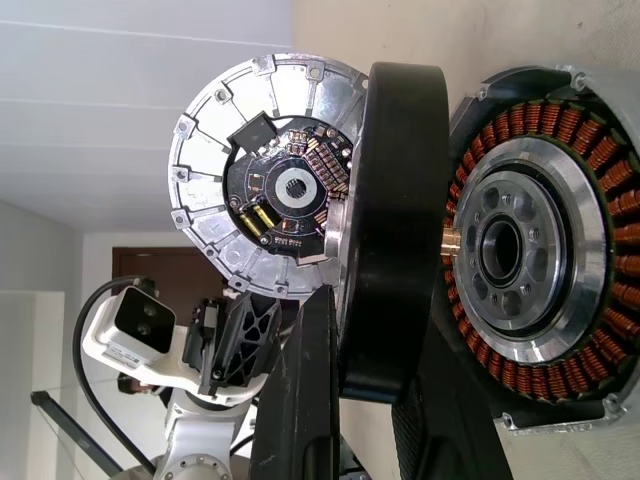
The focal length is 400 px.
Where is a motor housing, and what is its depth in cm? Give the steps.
Pixel: (536, 249)
Edges: (536, 67), (536, 430)
Span in pixels = 430 − 67 = 363 px
Physical span ≈ 9.2 cm
Distance from the camera = focal length × physical span ÷ span in pixels = 400 × 9.2 ÷ 363 = 10.1 cm
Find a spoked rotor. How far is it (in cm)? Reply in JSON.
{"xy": [392, 230], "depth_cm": 5.9}
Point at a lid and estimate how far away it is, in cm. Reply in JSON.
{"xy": [266, 174], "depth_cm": 13.7}
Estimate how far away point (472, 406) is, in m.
0.063
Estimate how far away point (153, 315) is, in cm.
25.1
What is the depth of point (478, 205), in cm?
12.8
